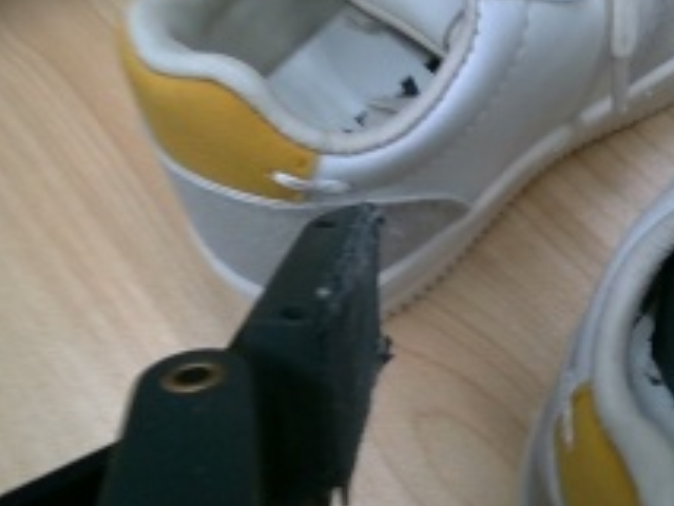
The spot at column 289, row 333 is at a depth of 7.5 centimeters.
The spot at column 99, row 118 lies at roughly 19.3 centimeters from the camera.
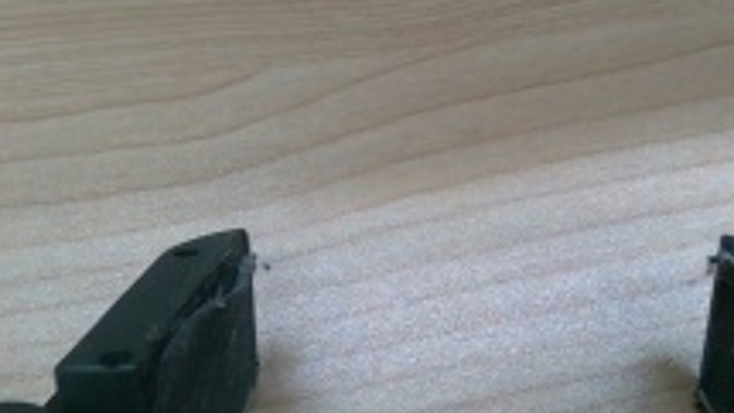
The spot at column 230, row 226 is at a depth of 12.0 centimeters.
The spot at column 646, row 380 lies at roughly 10.3 centimeters from the camera.
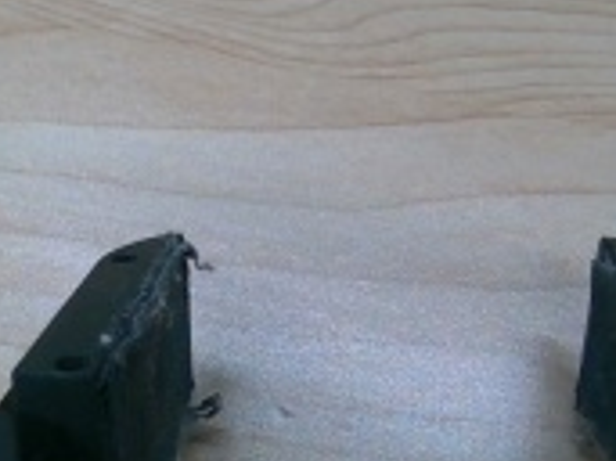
The spot at column 372, row 268 is at a depth of 11.9 centimeters.
The spot at column 63, row 405 lies at roughly 6.8 centimeters from the camera.
